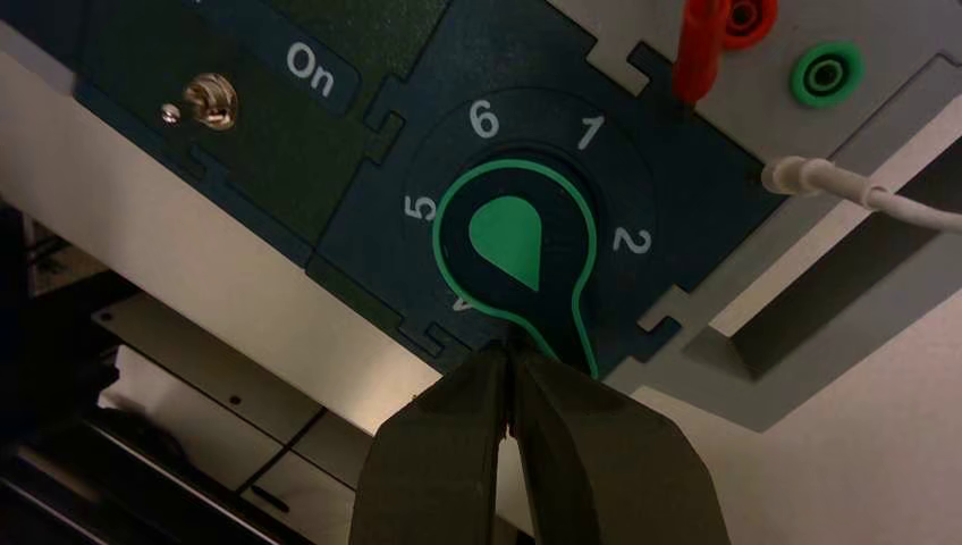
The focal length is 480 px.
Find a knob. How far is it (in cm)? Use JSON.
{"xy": [513, 240], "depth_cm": 12.0}
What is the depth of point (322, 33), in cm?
13.5
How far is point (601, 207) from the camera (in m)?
0.13
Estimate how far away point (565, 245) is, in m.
0.12
